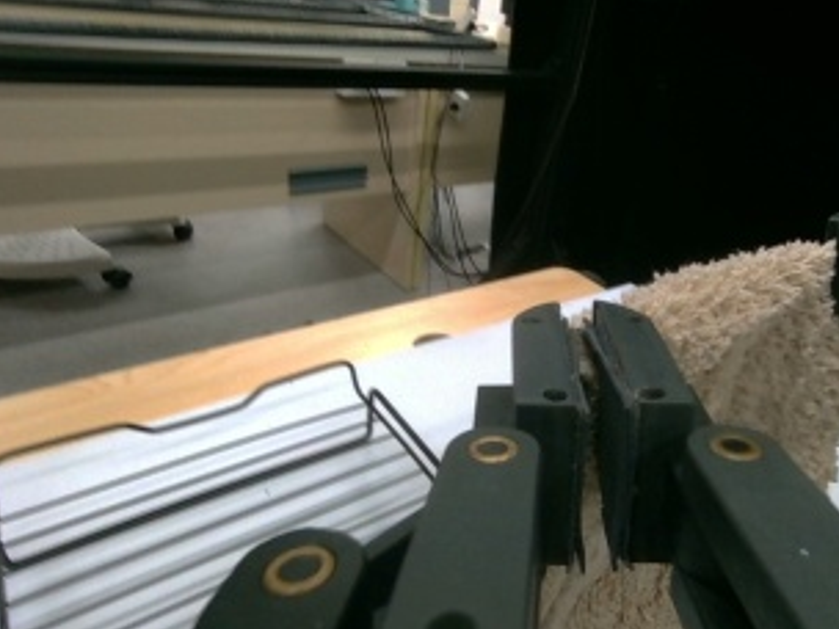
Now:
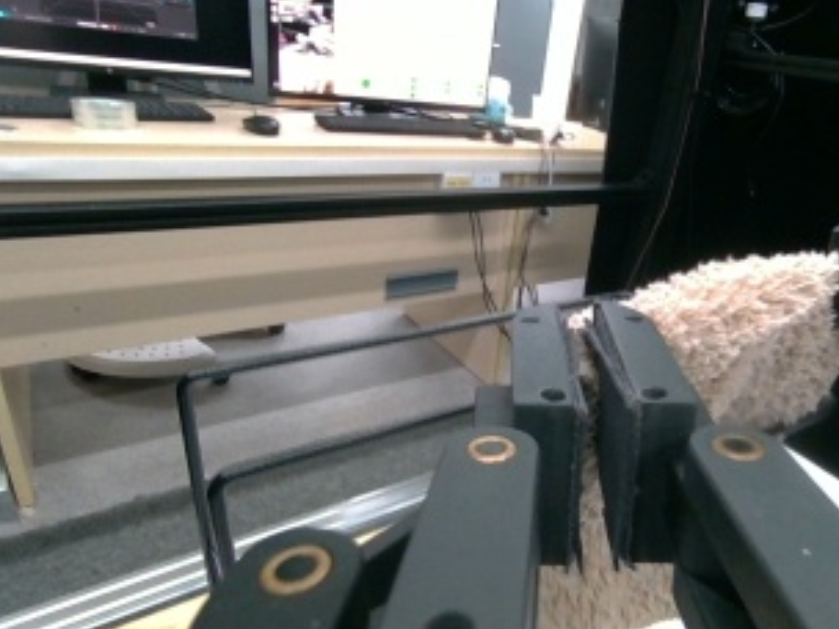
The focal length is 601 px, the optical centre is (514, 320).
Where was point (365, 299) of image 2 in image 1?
[267, 193]
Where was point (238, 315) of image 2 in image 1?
[124, 206]
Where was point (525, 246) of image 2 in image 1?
[436, 144]
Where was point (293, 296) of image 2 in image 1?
[186, 187]
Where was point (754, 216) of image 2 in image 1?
[662, 110]
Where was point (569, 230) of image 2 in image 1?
[481, 128]
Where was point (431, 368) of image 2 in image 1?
[347, 272]
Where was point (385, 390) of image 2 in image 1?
[297, 294]
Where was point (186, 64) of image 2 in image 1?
out of view
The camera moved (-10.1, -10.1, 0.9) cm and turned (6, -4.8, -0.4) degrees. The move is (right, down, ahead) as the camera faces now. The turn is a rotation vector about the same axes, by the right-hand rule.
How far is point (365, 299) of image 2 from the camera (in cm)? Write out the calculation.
In image 1: (267, 193)
Lens distortion: small
Without the rotation = (267, 193) rotated by (-6, 4.8, 0.4) degrees = (328, 259)
Parallax in y = 259 - 299 = -40 px
Pixels from centre = 259 - 320 = -61 px
Depth = (focal length * move down - pixels from centre * move ahead) / parallax = (601 * (-10.1) - (-61) * 0.9) / (-40) = (-6070.1 - (-54.9)) / (-40) = -6015.2 / (-40) = 150.4 cm
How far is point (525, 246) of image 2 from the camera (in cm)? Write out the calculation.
In image 1: (436, 144)
Lens distortion: small
Without the rotation = (436, 144) rotated by (-6, 4.8, 0.4) degrees = (489, 211)
Parallax in x = 489 - 525 = -36 px
Pixels from centre = 489 - 514 = -25 px
Depth = (focal length * move right - pixels from centre * move ahead) / parallax = (601 * (-10.1) - (-25) * 0.9) / (-36) = (-6070.1 - (-22.5)) / (-36) = -6047.6 / (-36) = 168.0 cm
